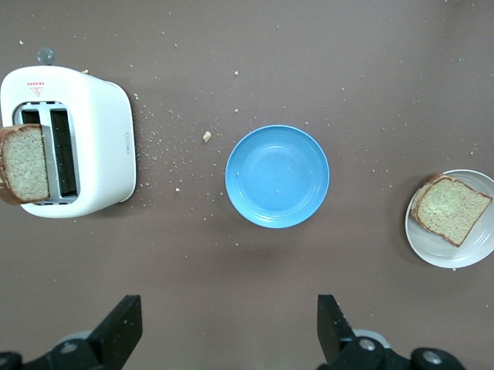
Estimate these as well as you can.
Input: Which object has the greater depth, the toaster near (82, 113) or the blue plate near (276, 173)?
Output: The blue plate is the more distant one.
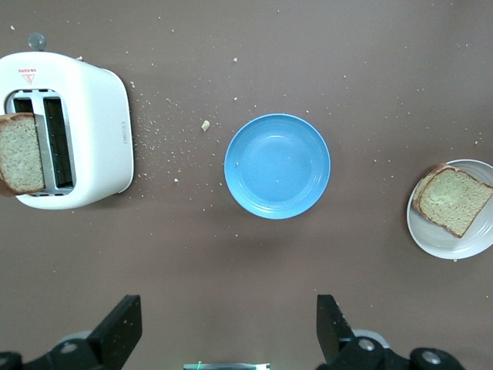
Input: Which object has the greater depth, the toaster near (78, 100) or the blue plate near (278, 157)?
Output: The blue plate is the more distant one.
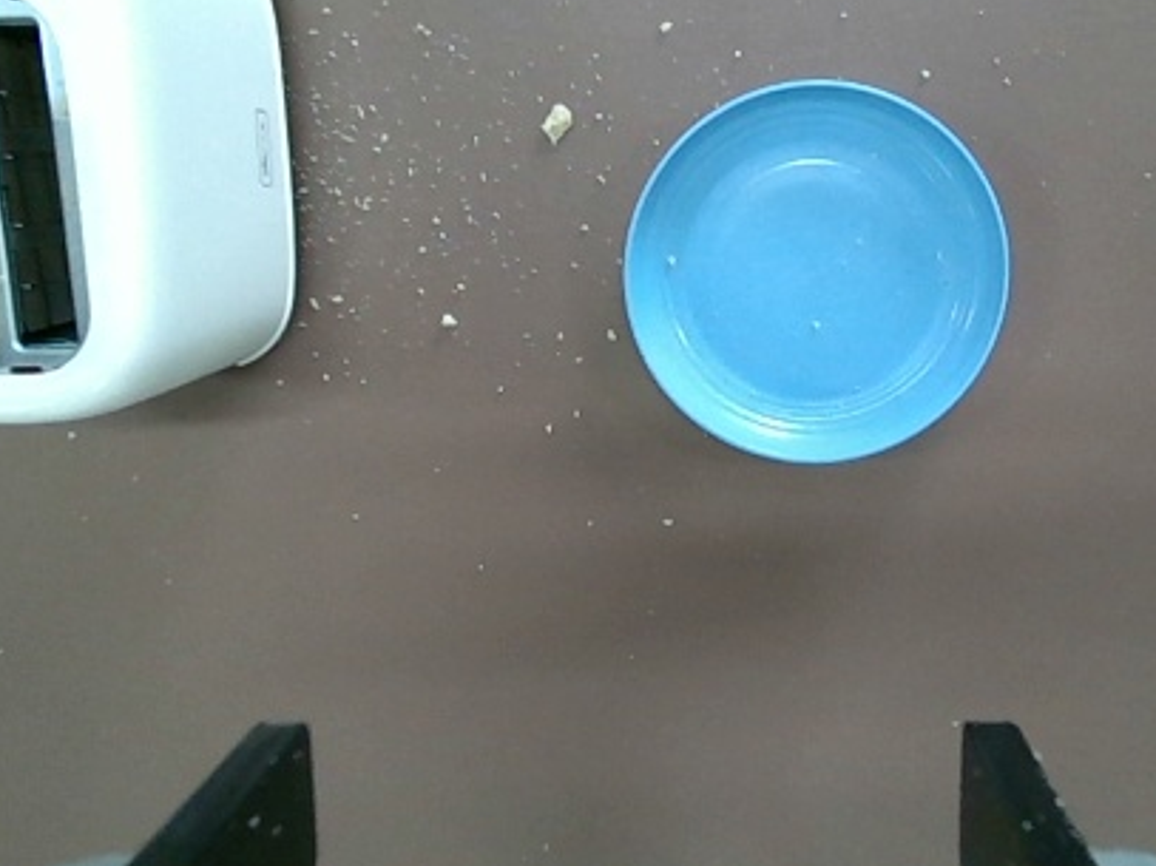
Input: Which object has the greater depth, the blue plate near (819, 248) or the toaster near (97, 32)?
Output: The blue plate is the more distant one.
